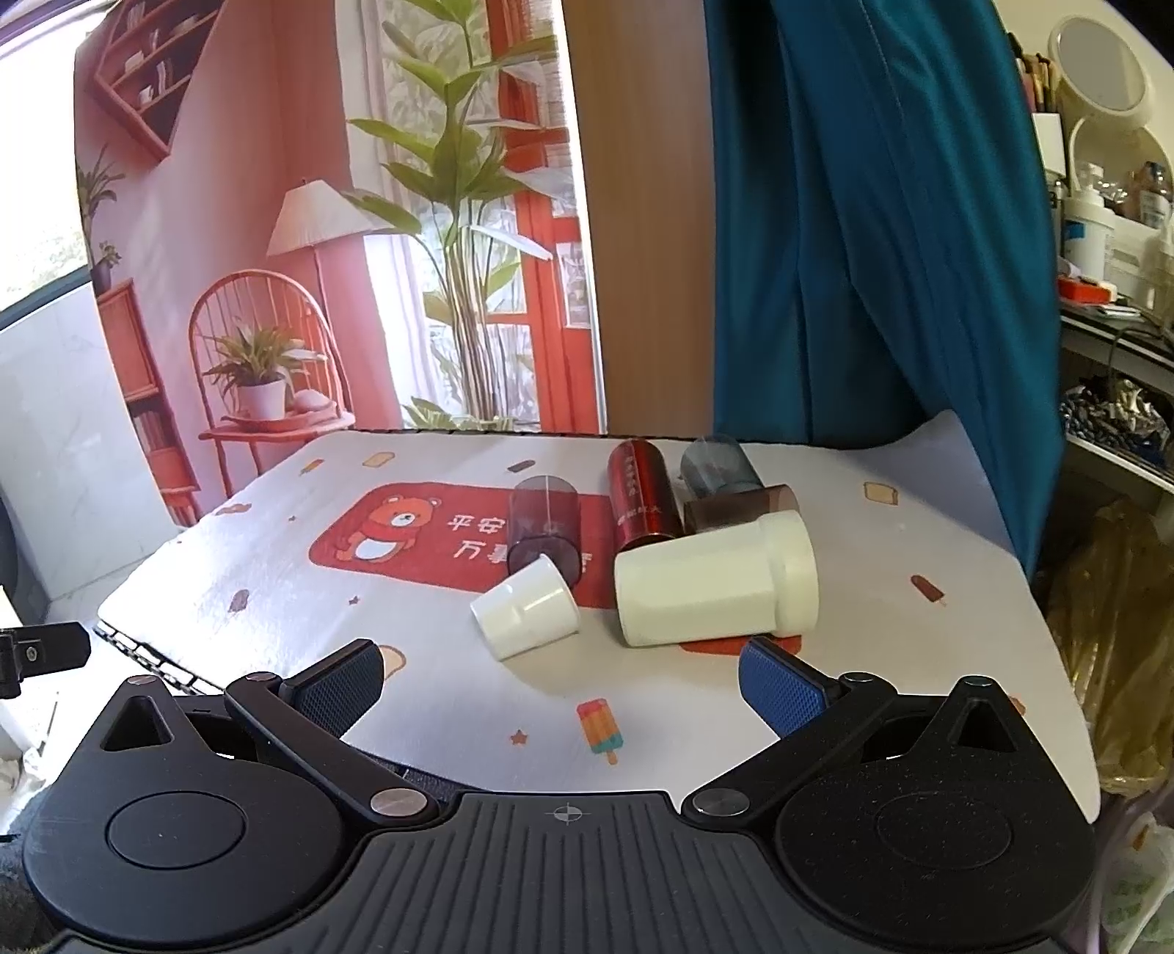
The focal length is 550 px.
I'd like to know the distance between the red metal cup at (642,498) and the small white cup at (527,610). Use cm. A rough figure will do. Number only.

15

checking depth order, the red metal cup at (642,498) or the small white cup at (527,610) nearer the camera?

small white cup

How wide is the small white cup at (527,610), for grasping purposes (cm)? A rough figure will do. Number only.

7

